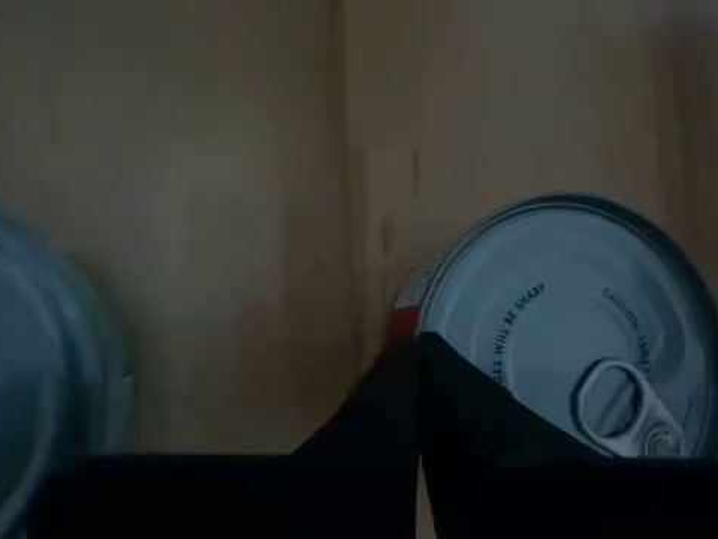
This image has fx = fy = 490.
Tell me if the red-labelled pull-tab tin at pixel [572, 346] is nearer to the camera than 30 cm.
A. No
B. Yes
B
